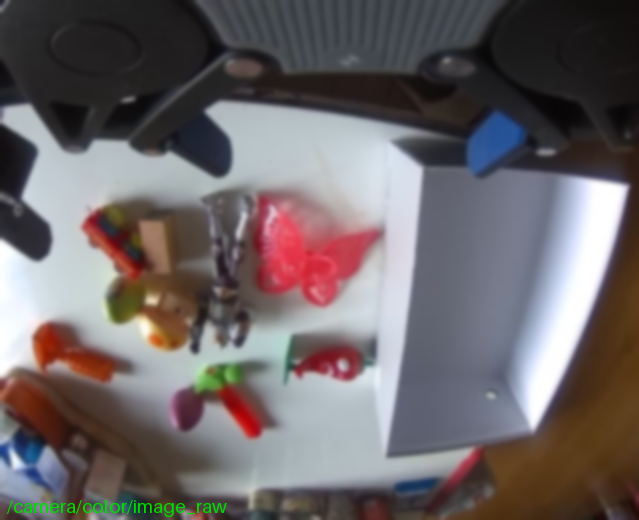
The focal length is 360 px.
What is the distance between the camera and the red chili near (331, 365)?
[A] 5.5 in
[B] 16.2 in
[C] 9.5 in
B
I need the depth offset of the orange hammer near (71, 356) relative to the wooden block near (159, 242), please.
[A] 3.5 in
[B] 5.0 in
A
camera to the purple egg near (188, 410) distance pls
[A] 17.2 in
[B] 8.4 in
A
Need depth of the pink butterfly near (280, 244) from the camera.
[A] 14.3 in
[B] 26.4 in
A
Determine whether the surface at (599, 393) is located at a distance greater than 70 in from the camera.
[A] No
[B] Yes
A
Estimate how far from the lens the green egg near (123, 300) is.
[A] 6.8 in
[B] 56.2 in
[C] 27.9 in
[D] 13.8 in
D
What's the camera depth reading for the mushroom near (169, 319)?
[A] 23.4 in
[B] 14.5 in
B
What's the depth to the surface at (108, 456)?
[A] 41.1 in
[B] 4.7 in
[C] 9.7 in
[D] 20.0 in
D
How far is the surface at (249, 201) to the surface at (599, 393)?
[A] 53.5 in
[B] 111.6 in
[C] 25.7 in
A
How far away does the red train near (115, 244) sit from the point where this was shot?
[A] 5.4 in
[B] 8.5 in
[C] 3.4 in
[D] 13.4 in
D
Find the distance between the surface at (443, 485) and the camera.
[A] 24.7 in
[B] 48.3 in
A
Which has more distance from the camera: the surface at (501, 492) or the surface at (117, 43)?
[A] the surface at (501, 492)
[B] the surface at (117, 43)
A
